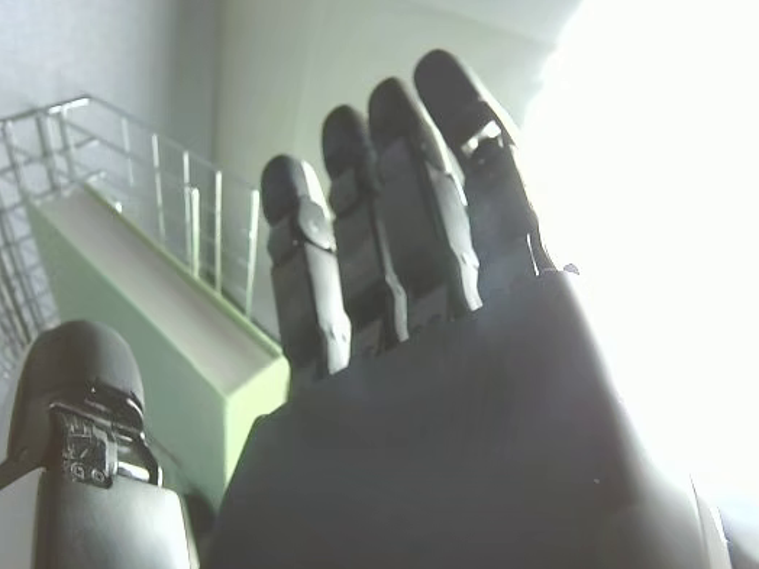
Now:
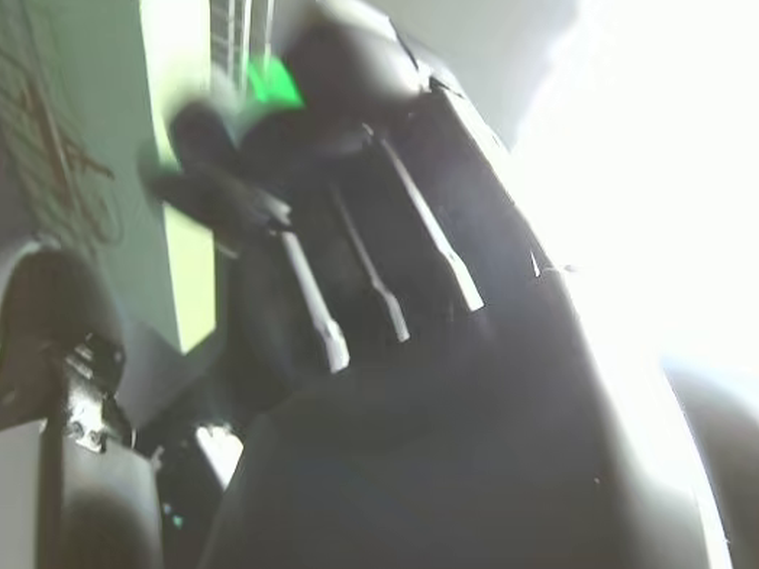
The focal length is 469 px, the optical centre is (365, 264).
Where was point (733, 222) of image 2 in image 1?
[657, 348]
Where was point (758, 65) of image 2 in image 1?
[648, 224]
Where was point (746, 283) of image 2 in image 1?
[681, 399]
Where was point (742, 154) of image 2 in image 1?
[651, 292]
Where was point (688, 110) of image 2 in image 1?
[597, 259]
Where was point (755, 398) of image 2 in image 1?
[715, 505]
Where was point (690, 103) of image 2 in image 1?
[597, 254]
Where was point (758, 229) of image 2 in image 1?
[680, 353]
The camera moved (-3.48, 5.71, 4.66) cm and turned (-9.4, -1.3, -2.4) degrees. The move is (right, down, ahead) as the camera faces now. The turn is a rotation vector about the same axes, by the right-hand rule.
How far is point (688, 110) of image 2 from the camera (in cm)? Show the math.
Match in image 1: (597, 259)
Lens distortion: small
With the camera's turn undone = (597, 259) rotated by (9.4, 1.3, 2.4) degrees = (615, 191)
Parallax in y = 191 - 110 = 81 px
Pixels from centre = 191 - 264 = -73 px
Depth = (focal length · move down - pixels from centre · move ahead) / parallax = (469 · 5.71 - (-73) · 4.66) / 81 = (2677.99 - (-340.18)) / 81 = 3018.17 / 81 = 37.3 cm
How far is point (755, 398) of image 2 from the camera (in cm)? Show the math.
Match in image 1: (715, 505)
Lens distortion: small
With the camera's turn undone = (715, 505) rotated by (9.4, 1.3, 2.4) degrees = (698, 431)
Parallax in x = 698 - 755 = -57 px
Pixels from centre = 698 - 365 = 333 px
Depth = (focal length · move right - pixels from centre · move ahead) / parallax = (469 · (-3.48) - 333 · 4.66) / (-57) = (-1632.12 - 1551.78) / (-57) = -3183.9 / (-57) = 55.9 cm
